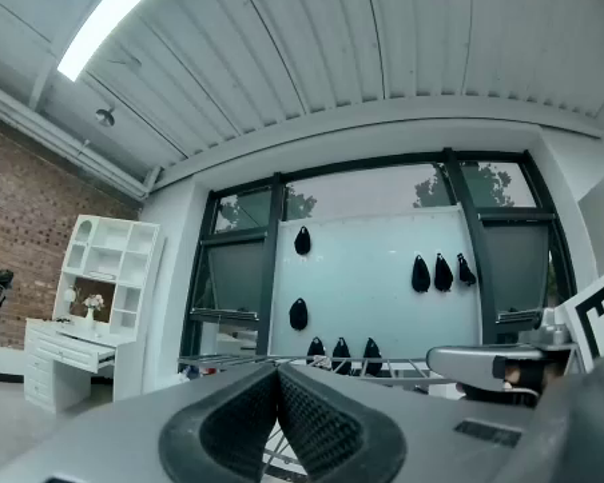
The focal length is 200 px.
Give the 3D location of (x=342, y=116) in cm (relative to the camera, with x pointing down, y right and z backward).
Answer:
(-110.7, 37.9, -168.4)

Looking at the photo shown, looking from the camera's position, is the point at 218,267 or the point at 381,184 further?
the point at 218,267

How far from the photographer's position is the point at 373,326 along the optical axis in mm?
1374

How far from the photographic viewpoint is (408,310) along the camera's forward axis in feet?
4.41

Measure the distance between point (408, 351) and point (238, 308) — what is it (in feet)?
4.78

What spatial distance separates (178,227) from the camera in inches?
76.38

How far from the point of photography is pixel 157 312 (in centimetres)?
159.0

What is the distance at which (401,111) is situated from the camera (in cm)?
153.7

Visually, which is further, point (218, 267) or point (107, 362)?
point (218, 267)

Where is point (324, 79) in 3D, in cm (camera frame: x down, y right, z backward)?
(-131.8, 21.1, -144.8)

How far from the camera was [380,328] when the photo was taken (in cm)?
135.2

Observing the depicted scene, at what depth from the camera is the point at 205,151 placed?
7.032 feet

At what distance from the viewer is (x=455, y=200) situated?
155.1 cm

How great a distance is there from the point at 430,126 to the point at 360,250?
120.6 centimetres

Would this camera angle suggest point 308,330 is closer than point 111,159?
Yes

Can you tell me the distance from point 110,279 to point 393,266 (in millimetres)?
2482

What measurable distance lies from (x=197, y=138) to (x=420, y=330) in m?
2.75

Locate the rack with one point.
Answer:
(377,364)
